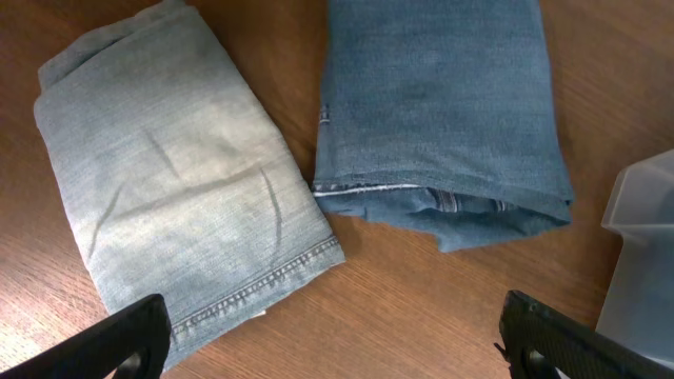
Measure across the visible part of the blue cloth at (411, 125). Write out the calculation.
Actual size: about 18.0 cm
Endpoints: (320, 125), (554, 125)
Size in the image = 554 - 320 = 234 px
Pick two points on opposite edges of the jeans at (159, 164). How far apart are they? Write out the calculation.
Actual size: about 23.8 cm
Endpoints: (82, 37), (251, 316)
Size in the image = sqrt((251 - 82)^2 + (316 - 37)^2) = 326 px
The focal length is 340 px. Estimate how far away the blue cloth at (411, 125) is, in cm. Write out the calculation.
Distance from the camera = focal length * actual size / size in the image = 340 * 18.0 / 234 = 26.2 cm
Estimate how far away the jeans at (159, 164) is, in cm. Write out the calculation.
Distance from the camera = focal length * actual size / size in the image = 340 * 23.8 / 326 = 24.8 cm
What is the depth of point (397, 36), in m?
0.258
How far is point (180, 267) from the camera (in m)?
0.238
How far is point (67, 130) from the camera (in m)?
0.240
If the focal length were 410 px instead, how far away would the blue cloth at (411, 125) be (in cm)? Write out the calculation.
Distance from the camera = focal length * actual size / size in the image = 410 * 18.0 / 234 = 31.5 cm
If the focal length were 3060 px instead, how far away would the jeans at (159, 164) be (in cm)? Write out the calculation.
Distance from the camera = focal length * actual size / size in the image = 3060 * 23.8 / 326 = 223.4 cm
